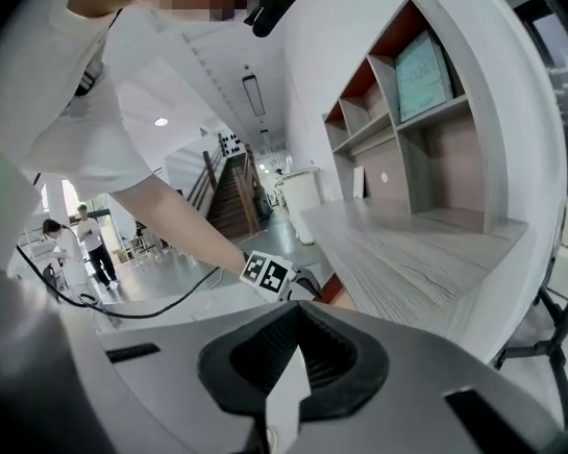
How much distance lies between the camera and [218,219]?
3765 millimetres

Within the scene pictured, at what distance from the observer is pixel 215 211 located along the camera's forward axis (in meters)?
3.994

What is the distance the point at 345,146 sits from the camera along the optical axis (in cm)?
81.0

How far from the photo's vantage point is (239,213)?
3659mm

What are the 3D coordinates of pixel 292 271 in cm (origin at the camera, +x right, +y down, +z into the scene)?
(1.7, 9.4, 32.7)

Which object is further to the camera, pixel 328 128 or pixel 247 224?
pixel 247 224

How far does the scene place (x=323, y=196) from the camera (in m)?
2.157

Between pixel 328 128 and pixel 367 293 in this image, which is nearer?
pixel 367 293

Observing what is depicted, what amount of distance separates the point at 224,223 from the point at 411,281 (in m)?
3.768

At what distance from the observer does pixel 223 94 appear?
2.221 m

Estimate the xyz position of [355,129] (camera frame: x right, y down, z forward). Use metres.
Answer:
(0.342, -0.473, 0.638)

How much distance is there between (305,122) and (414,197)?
191.7cm

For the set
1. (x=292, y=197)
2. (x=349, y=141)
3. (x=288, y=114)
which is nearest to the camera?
(x=349, y=141)

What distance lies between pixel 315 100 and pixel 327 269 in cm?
153.9

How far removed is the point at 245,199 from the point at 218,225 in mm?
1112

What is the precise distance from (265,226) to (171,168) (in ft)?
8.158

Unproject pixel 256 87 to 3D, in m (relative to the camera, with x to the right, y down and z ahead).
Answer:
(-0.450, -2.068, 1.878)

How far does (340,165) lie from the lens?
981 millimetres

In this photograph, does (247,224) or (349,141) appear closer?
(349,141)

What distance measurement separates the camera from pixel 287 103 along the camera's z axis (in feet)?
8.468

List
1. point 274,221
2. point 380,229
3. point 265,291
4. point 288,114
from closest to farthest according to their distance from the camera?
point 265,291 < point 380,229 < point 288,114 < point 274,221

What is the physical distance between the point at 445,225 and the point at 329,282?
350mm

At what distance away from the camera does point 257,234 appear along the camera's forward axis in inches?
117.07
